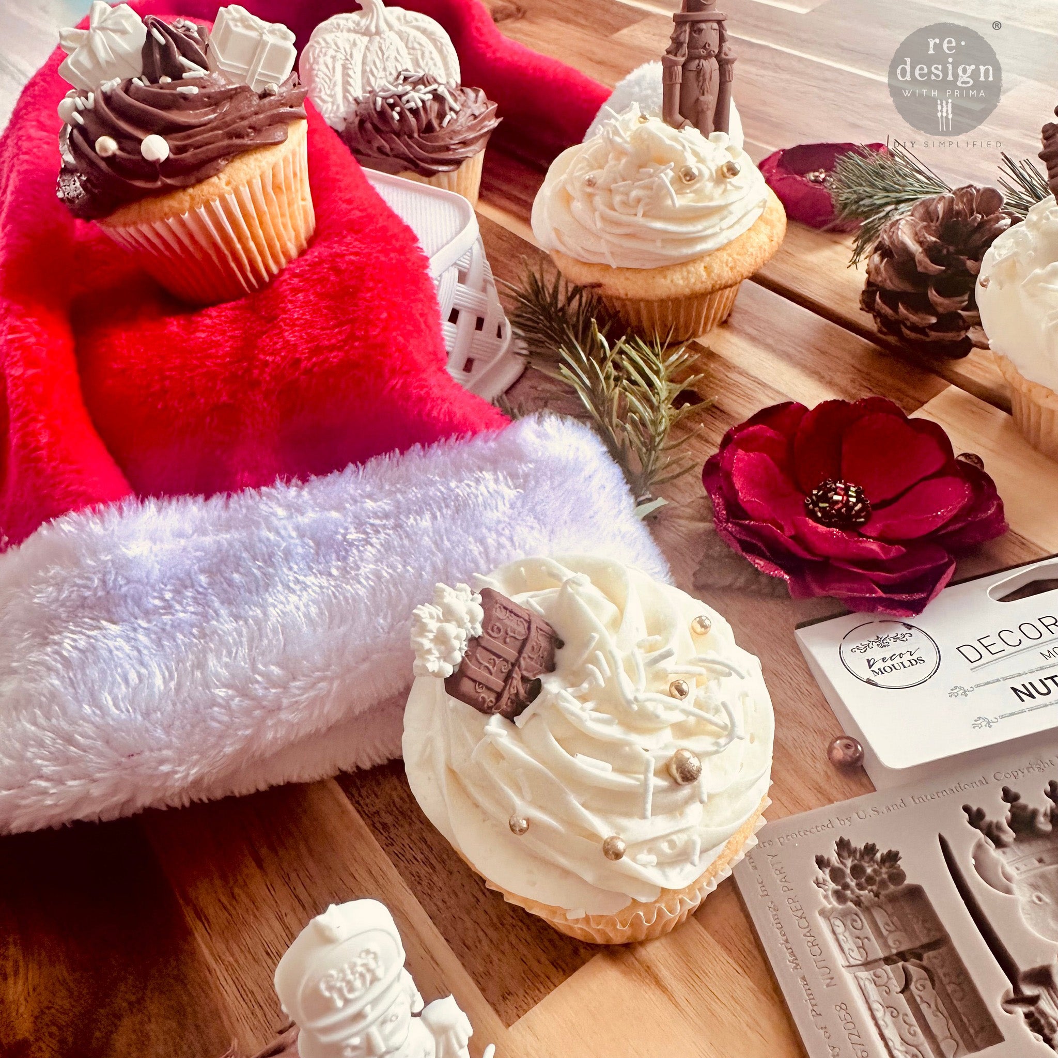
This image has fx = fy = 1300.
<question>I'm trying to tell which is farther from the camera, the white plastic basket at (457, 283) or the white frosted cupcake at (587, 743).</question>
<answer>The white plastic basket.</answer>
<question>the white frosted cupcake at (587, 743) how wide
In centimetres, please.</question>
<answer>7 cm.</answer>
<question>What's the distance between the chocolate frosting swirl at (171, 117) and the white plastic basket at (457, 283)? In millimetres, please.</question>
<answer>101 mm.</answer>
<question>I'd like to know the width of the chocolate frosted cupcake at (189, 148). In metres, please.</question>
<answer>0.07 m.</answer>
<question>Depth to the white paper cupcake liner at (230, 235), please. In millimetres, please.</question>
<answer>349 mm.</answer>
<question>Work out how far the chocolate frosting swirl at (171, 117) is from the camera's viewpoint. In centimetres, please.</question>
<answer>33 cm.</answer>
